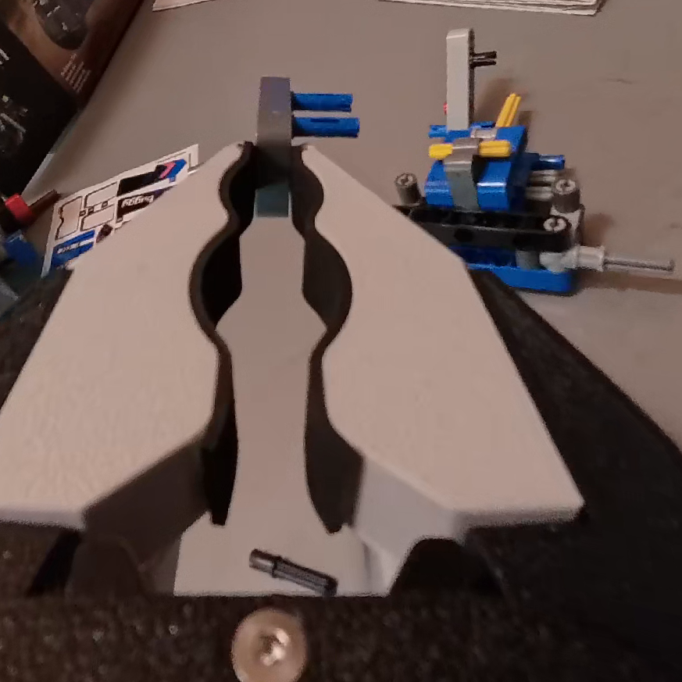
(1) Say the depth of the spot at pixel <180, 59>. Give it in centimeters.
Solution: About 32.6 cm.
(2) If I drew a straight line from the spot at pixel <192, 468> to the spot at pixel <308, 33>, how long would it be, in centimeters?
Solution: About 28.0 cm.
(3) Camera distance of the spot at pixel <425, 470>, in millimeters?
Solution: About 73 mm.
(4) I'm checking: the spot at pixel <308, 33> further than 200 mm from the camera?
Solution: Yes.
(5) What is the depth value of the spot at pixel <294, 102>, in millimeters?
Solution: About 148 mm.
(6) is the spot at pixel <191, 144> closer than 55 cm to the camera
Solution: Yes.
